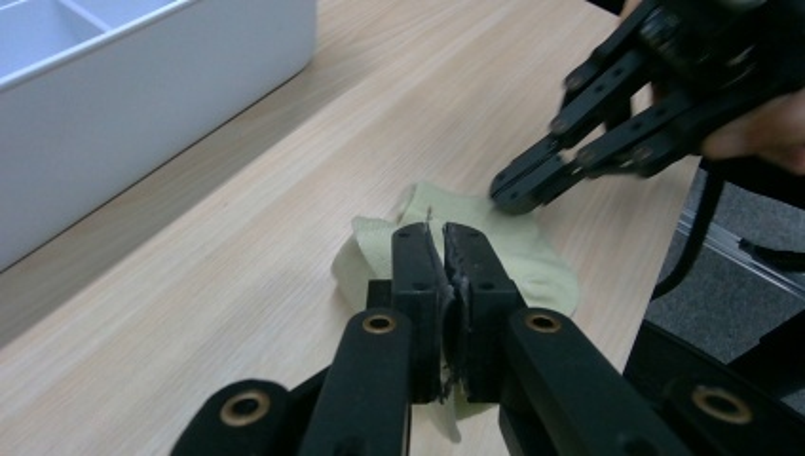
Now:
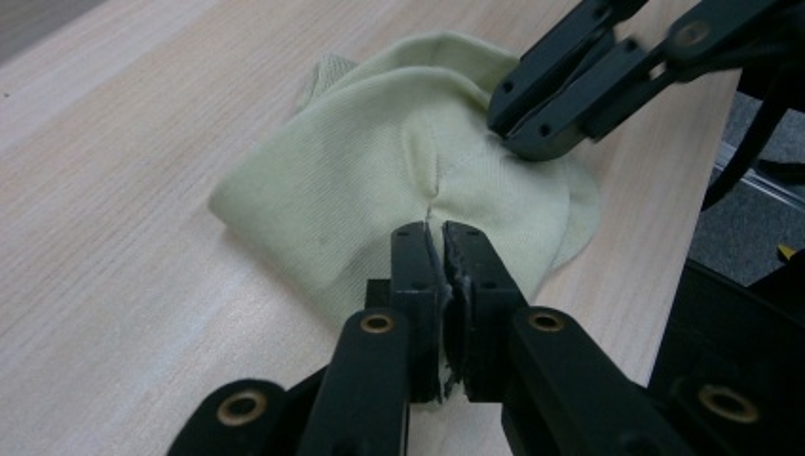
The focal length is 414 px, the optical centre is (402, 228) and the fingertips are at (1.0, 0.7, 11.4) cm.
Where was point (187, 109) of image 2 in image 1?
[327, 216]
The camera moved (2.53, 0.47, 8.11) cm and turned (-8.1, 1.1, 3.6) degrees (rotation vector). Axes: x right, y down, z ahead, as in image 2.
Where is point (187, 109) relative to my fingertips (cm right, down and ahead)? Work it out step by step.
Same point in image 1: (327, 216)
Lens distortion: small
Without the rotation = (327, 216) rotated by (8.1, -1.1, -3.6) degrees = (315, 162)
Disparity in x = 315 - 187 = 128 px
Pixels from centre = 315 - 402 = -87 px
Depth = (focal length * move right - pixels from centre * move ahead) / disparity = (414 * 2.53 - (-87) * 8.11) / 128 = (1047.42 - (-705.57)) / 128 = 1752.99 / 128 = 13.7 cm
Right of the camera = (x - centre x) * depth / focal length = (187 - 402) * 13.7 / 414 = -7.1 cm
Down from the camera = (y - centre y) * depth / focal length = (109 - 228) * 13.7 / 414 = -3.9 cm
From the fingertips = (right, down, depth) - fingertips = (-7.1, -3.9, 13.7) - (1.0, 0.7, 11.4) = (-8.1, -4.6, 2.3) cm
Between the fingers? no
